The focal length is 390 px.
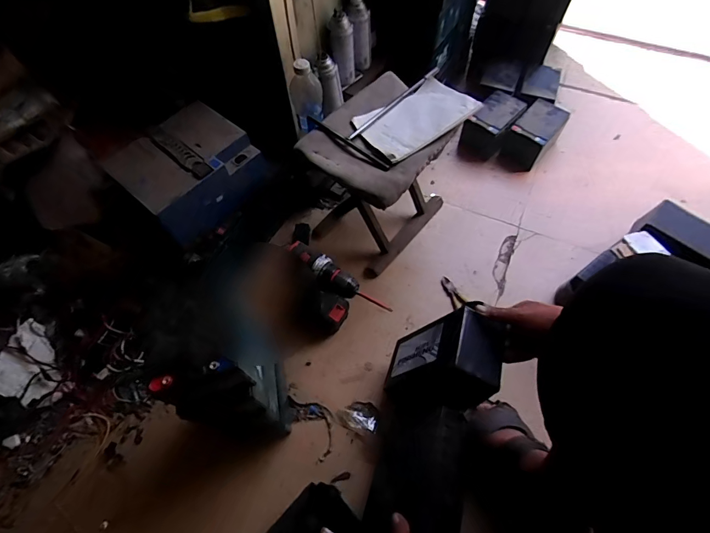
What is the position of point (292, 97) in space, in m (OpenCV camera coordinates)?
(-0.127, -0.345, 0.789)

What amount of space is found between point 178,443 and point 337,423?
31.0 cm

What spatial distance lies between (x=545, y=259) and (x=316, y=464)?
689 millimetres

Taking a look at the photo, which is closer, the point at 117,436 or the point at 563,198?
the point at 117,436

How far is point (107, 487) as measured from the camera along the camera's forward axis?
70.7 cm

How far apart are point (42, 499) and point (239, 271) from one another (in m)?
0.542

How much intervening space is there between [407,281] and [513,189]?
0.413 meters

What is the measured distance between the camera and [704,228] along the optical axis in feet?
2.607

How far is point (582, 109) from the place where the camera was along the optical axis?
3.954 ft

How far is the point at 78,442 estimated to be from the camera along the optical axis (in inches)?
29.30

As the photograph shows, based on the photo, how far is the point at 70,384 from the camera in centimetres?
77.3

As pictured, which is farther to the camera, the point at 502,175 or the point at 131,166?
the point at 502,175

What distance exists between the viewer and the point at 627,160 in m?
1.082

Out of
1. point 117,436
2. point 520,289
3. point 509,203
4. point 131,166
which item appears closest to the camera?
point 131,166

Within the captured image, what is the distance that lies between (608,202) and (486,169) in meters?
0.325

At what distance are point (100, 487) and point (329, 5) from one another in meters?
1.065

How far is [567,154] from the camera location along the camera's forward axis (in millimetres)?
1112

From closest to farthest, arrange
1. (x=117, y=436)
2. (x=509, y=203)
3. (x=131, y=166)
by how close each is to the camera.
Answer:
(x=131, y=166) → (x=117, y=436) → (x=509, y=203)

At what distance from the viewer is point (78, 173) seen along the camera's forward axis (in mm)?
706

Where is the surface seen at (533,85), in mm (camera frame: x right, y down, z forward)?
(496, -504, 1074)

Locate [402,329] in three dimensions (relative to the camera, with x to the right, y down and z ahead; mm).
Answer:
(104, 139, 845)

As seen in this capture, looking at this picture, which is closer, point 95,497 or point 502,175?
point 95,497

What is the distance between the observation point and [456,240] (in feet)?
3.120
